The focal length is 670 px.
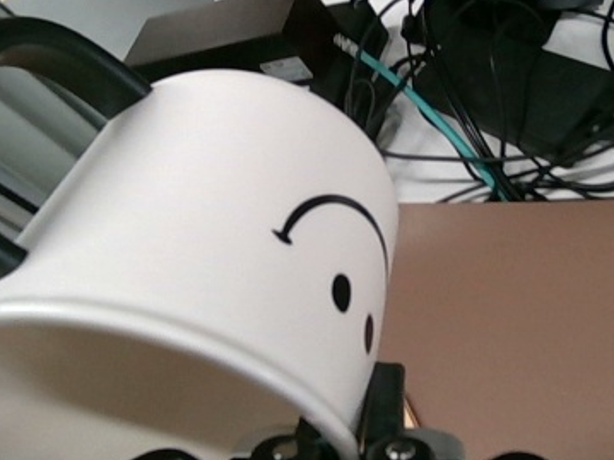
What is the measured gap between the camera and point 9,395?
0.170 m

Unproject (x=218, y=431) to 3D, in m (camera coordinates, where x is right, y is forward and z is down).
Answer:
(-0.023, 0.186, 0.053)

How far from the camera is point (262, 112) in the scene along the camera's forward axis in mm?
159

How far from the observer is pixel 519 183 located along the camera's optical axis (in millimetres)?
519

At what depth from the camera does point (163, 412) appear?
0.189 metres

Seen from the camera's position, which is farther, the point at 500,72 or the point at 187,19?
the point at 187,19

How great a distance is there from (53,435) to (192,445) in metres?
0.034

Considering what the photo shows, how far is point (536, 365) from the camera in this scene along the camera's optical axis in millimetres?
439

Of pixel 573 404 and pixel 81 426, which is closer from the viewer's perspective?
pixel 81 426

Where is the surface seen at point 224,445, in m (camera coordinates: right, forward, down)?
(-0.021, 0.184, 0.056)

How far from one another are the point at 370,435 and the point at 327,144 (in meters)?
0.069

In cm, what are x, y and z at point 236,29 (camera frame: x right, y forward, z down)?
(-6.9, 66.0, -19.9)

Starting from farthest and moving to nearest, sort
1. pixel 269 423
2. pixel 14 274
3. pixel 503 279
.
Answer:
1. pixel 503 279
2. pixel 269 423
3. pixel 14 274

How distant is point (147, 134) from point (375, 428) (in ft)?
0.264

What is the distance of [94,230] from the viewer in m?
0.131

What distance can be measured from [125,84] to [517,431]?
358 mm

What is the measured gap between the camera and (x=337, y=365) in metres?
0.133

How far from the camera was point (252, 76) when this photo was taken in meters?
0.169

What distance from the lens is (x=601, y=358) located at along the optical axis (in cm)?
41.7

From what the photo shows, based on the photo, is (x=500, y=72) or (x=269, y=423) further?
(x=500, y=72)

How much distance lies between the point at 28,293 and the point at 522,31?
55.1 centimetres

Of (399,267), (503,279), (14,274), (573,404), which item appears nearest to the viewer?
(14,274)

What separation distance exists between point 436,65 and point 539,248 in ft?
0.641
